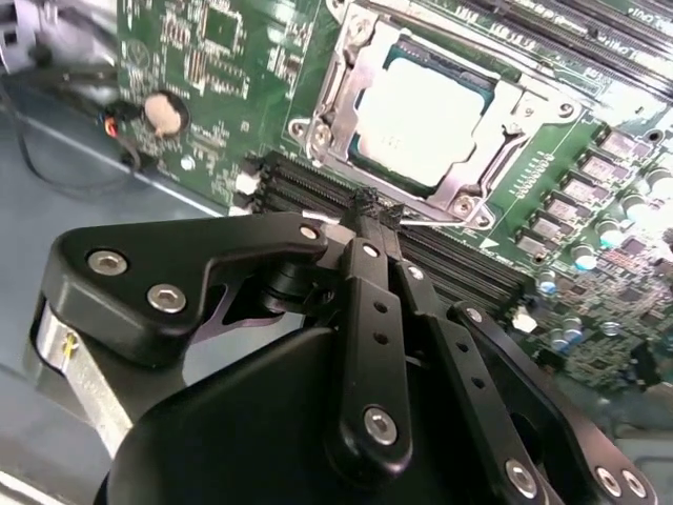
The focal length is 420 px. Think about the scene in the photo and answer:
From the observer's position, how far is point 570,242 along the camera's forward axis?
182 millimetres

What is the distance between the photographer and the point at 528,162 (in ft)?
0.553

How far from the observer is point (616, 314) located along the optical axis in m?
0.195

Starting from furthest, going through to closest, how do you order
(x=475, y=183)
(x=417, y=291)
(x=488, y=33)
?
(x=475, y=183), (x=488, y=33), (x=417, y=291)

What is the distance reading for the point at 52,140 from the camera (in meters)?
0.226

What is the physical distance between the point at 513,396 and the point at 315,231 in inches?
2.55

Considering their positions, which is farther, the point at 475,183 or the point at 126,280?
the point at 475,183

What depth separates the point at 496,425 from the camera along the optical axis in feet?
0.238

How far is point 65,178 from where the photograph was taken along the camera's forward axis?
212 millimetres

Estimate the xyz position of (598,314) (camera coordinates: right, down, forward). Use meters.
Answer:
(0.127, 0.031, 0.199)

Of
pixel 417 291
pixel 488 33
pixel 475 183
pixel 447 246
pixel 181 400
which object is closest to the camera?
pixel 181 400

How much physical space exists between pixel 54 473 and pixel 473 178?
176mm

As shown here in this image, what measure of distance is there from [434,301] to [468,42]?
0.097 metres

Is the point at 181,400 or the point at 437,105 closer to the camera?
the point at 181,400

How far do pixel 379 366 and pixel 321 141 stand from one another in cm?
13.2

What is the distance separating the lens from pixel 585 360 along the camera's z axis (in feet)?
0.712

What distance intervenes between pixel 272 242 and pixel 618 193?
0.471ft

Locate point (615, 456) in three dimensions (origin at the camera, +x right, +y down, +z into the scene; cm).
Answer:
(5.8, 4.2, 8.5)

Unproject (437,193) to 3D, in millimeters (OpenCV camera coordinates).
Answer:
(45, -25, 181)

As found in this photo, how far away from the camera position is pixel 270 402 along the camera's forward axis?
6.6 centimetres

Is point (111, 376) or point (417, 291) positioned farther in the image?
point (417, 291)

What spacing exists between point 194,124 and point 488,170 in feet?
0.466

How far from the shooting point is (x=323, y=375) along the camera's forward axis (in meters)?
0.076
